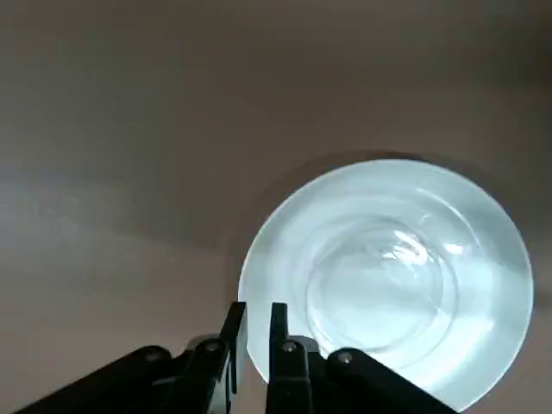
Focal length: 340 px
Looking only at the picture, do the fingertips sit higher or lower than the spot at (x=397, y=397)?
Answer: higher
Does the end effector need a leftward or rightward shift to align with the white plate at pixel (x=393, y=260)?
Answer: right
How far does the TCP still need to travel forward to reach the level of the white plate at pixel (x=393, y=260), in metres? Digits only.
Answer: 0.065
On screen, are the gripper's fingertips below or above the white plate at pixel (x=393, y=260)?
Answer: below
